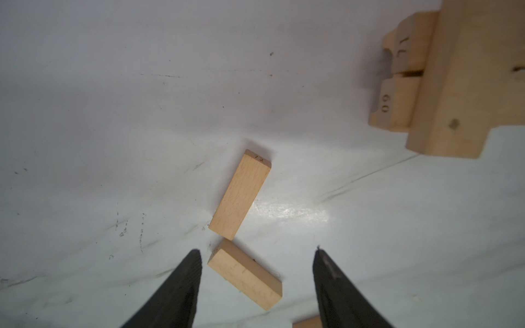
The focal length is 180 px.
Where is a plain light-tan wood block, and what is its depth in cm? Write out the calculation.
Position in the image: (238, 268)
Edge pixels: (215, 250), (278, 300)
Apparent span = √((278 − 215)² + (300 − 250)²) = 80 px
Physical span ≈ 7.7 cm
Depth = focal length × physical span ÷ apparent span = 180 × 7.7 ÷ 80 = 17.3 cm
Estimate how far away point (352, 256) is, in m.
0.173
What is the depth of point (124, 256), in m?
0.205
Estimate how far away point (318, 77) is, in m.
0.139
